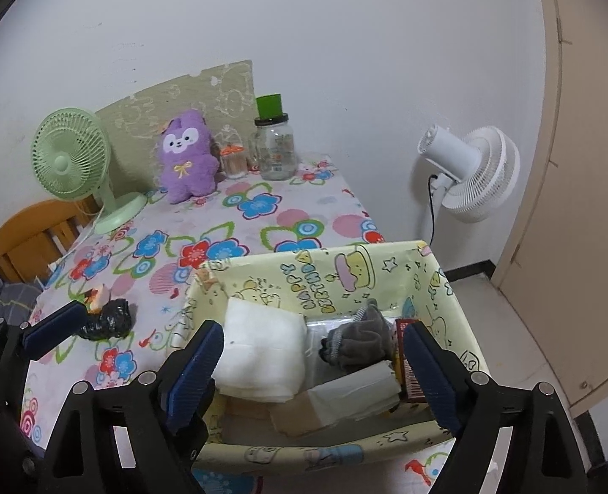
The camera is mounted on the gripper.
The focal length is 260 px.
Which is the more faraway one, point (x=274, y=305) or point (x=247, y=180)?
Farther: point (x=247, y=180)
Which is the more faraway one, point (x=345, y=332) or point (x=120, y=176)?
Farther: point (x=120, y=176)
Report the depth value at point (x=428, y=458). [mm] A rough figure will do.
The camera is 141 millimetres from point (x=428, y=458).
What distance separates point (x=214, y=261) from the camera, in mm? A rough figure will do.
It's 209 millimetres away.
Work out how far point (x=264, y=421) is from the camera's viewpoint. [mm] A rough figure will do.
It's roughly 182 millimetres from the lens.
Measure how far point (x=264, y=421) and point (x=274, y=305) are from each other. [mm] A rough figure will do.
The distance is about 106 millimetres.
What is the Euclidean distance between point (x=247, y=180) and point (x=345, y=332), in mm? A rough figure will do.
~472 millimetres
